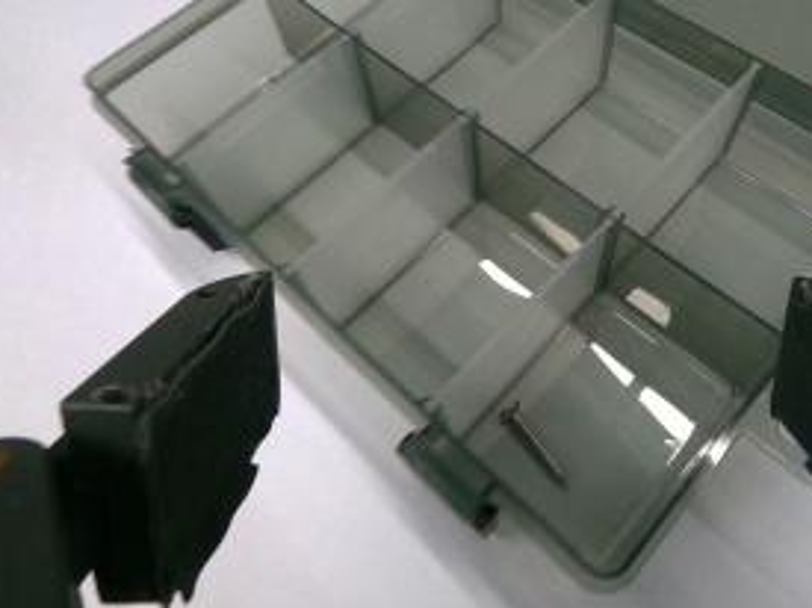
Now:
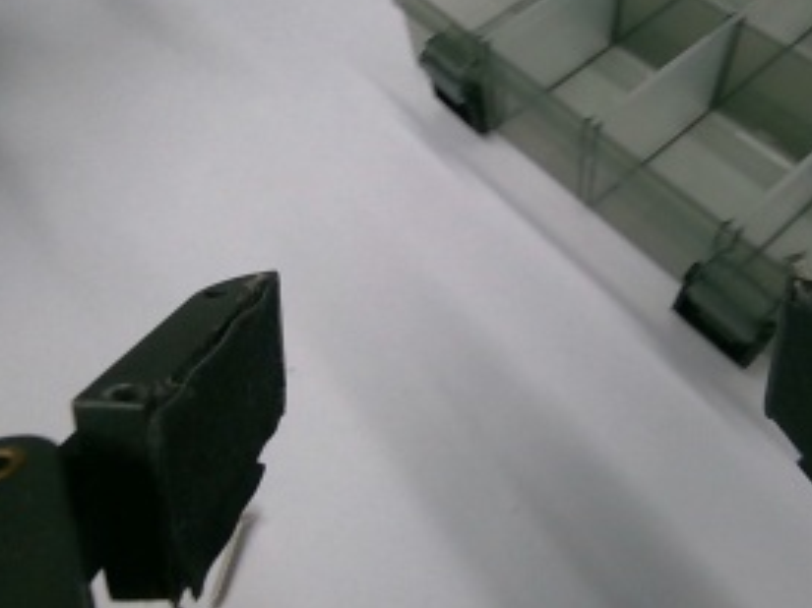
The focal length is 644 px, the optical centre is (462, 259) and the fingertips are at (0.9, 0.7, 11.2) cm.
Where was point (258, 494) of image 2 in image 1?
out of view
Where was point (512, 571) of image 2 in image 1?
out of view
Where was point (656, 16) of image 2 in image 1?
[405, 101]
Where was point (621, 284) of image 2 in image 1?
[365, 430]
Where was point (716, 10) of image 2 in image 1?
[448, 106]
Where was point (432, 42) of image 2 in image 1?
[131, 162]
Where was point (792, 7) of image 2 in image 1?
[556, 78]
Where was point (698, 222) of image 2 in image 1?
[399, 397]
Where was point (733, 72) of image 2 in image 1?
[485, 165]
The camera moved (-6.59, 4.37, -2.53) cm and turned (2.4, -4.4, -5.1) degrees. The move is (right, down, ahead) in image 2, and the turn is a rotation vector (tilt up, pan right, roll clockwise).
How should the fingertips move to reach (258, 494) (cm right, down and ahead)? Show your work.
Same point in image 1: out of view, so can't triangulate
Estimated depth ~ 17.9 cm
Right of the camera = (x - centre x) * depth / focal length = (258 - 462) * 17.9 / 644 = -5.7 cm
Down from the camera = (y - centre y) * depth / focal length = (494 - 259) * 17.9 / 644 = 6.5 cm
Offset = (right, down, depth) - fingertips = (-5.7, 6.5, 17.9) - (0.9, 0.7, 11.2) = (-6.6, 5.8, 6.7) cm
Between the fingers? no
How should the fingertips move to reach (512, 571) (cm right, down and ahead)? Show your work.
Same point in image 1: out of view, so can't triangulate
Estimated depth ~ 16.2 cm
Right of the camera = (x - centre x) * depth / focal length = (512 - 462) * 16.2 / 644 = 1.3 cm
Down from the camera = (y - centre y) * depth / focal length = (571 - 259) * 16.2 / 644 = 7.8 cm
Offset = (right, down, depth) - fingertips = (1.3, 7.8, 16.2) - (0.9, 0.7, 11.2) = (0.4, 7.1, 5.0) cm
Between the fingers? no
